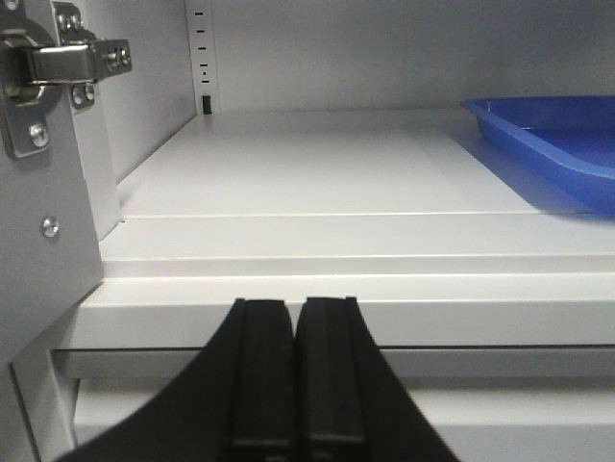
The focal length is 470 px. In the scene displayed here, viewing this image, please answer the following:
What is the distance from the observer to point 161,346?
0.691 feet

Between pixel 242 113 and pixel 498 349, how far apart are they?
18.35 inches

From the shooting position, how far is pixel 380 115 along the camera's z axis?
0.57m

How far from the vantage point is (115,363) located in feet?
0.71

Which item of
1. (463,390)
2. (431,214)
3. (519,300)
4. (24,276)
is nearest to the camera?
(24,276)

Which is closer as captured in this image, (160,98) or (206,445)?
(206,445)

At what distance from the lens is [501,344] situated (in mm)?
208

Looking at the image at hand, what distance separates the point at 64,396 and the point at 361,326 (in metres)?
0.18

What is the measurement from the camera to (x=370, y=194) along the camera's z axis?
0.32 meters

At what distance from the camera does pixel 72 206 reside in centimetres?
19.5

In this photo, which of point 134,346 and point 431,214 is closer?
point 134,346

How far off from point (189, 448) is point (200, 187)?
28.0 cm

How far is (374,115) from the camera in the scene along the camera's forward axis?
1.874ft

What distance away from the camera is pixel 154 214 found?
288 millimetres

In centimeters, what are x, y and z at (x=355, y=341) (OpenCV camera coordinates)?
(1.2, 2.8, 10.0)

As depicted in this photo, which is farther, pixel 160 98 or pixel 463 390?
pixel 160 98

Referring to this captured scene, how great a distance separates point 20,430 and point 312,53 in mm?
499

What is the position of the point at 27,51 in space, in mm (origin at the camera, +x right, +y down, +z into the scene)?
(-95, -56, 166)

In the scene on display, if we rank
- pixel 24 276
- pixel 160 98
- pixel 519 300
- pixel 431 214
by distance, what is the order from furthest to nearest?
pixel 160 98
pixel 431 214
pixel 519 300
pixel 24 276

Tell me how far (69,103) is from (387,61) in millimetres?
475

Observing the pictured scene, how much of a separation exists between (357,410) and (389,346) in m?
0.14

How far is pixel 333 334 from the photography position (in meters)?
0.10

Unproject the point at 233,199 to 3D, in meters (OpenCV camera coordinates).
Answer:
(-0.043, -0.007, 0.311)
